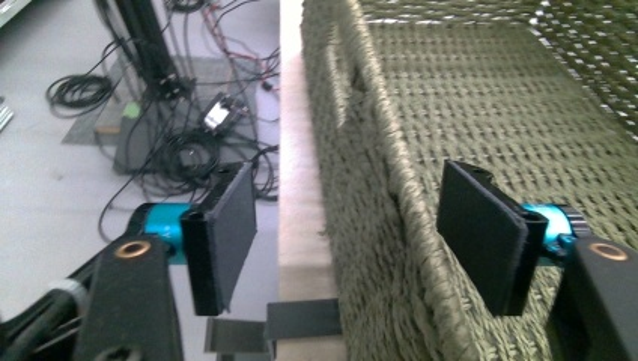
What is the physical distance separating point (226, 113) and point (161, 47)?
28.4 cm

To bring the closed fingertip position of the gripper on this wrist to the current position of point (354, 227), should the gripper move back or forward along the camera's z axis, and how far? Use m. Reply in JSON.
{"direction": "forward", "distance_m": 0.061}

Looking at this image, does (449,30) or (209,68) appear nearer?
(449,30)

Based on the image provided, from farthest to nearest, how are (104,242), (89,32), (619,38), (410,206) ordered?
(89,32), (104,242), (619,38), (410,206)

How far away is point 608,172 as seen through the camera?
24.0cm

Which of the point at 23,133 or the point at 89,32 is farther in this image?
the point at 89,32

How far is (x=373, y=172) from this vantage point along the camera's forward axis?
0.147 metres

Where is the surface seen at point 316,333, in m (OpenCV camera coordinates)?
(-0.001, 0.089, 0.189)

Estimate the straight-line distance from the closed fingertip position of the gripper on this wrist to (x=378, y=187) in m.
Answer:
0.034

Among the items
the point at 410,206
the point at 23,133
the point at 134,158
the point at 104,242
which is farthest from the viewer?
the point at 23,133

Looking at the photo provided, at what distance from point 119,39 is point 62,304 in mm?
1066

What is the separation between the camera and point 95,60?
1.390 m

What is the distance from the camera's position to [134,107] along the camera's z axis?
1.107m

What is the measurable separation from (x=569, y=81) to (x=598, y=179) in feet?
0.383

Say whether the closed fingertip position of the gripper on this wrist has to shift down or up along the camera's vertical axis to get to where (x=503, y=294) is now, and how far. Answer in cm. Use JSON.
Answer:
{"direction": "down", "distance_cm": 2.1}

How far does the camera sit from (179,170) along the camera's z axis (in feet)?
3.275

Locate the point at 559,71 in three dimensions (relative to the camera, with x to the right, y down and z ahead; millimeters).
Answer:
(230, -105, 311)

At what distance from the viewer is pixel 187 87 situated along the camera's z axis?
113.3cm

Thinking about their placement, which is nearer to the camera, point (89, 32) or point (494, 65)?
point (494, 65)

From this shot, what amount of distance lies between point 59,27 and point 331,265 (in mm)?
1955

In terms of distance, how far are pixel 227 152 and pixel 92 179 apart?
435mm

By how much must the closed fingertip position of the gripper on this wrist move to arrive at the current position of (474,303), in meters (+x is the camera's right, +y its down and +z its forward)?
(0.079, 0.062, 0.071)

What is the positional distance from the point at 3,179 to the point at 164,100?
0.556 metres

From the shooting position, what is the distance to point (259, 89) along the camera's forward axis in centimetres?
131.0

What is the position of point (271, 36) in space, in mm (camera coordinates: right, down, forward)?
(-229, -690, 1565)

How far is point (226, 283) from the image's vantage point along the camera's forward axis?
8.3 centimetres

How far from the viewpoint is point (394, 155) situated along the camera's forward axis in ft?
0.371
